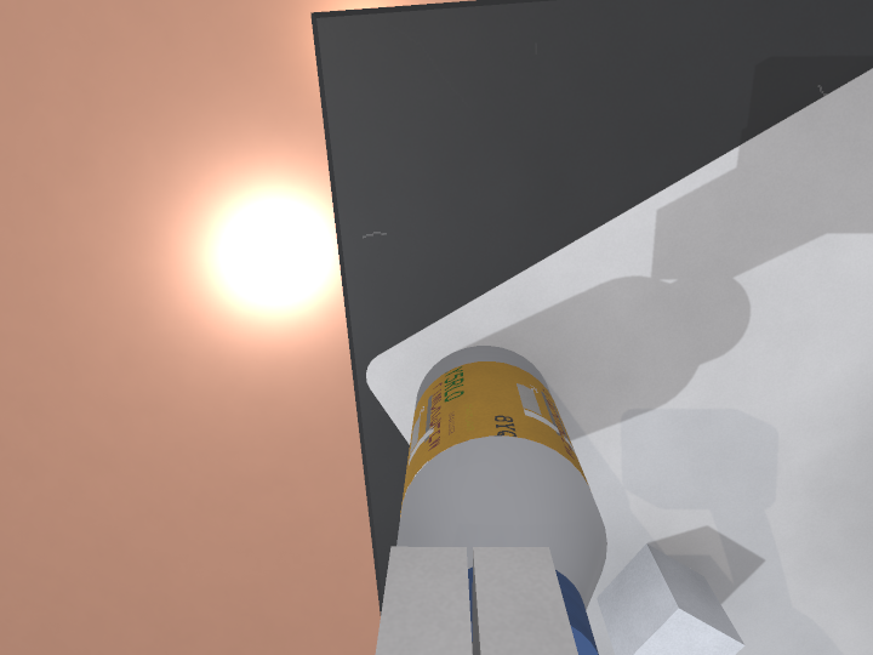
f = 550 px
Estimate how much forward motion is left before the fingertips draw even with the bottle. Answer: approx. 3.3 cm
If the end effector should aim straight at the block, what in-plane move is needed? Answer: right by 7.2 cm / down by 8.0 cm
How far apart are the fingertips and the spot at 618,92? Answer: approx. 14.7 cm
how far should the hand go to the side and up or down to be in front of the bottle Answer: right by 0.8 cm / up by 0.3 cm
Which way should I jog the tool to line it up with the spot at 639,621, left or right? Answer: right
